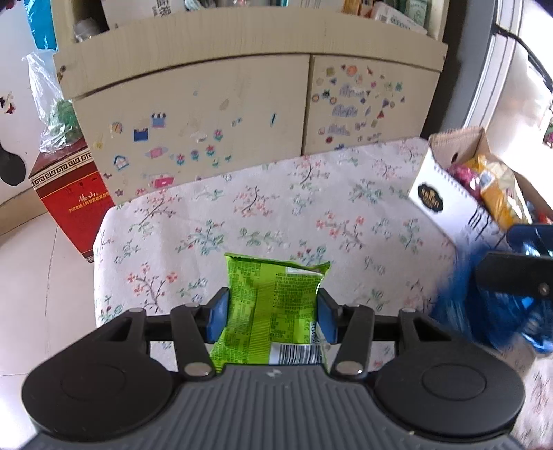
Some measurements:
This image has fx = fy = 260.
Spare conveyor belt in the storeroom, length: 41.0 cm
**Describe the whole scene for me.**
A black two-fingered gripper is at the bottom of the frame, with a shiny green packet between its fingers. Behind it is a surface covered in a white floral print, with a cream raised panel along the back. Off to the right there's an open box with colourful packets in it, plus something blue and a black part at the edge.

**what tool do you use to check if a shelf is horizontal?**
A spirit level

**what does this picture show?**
A black gripper with a green packet between its fingers, over a white surface with a small flower pattern.

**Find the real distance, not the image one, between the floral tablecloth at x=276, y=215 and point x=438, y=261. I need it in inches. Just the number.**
7.2

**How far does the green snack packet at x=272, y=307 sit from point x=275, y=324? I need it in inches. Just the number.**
0.4

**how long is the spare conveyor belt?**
41.0 cm

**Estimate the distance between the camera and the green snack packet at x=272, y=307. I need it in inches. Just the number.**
5.5

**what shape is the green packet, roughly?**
Roughly rectangular

